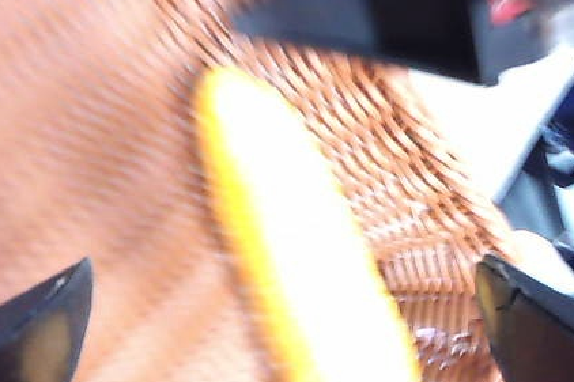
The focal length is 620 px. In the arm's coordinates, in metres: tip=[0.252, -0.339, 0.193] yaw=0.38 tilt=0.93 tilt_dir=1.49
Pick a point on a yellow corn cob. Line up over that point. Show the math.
Yellow corn cob: pixel (332, 328)
Going straight down, the gripper lands at: (109, 353)
Offset right in the picture ≈ 0.079 m
Offset up in the picture ≈ 0.011 m
Picture right, in the arm's axes = (cos(yaw), sin(yaw)) = (cos(0.38), sin(0.38)) = (0.929, 0.371)
Picture up, in the arm's axes = (-sin(yaw), cos(yaw)) = (-0.371, 0.929)
Move = offset right × picture right + offset up × picture up = 0.079 × (0.929, 0.371) + 0.011 × (-0.371, 0.929) = (0.069, 0.040) m
Goal = tip + move = (0.252, -0.339) + (0.069, 0.040) = (0.321, -0.299) m
Distance to move = √(0.069² + 0.040²) = 0.080 m
Already lined up (within 0.02 m)? 0.080 ≥ 0.02, so no
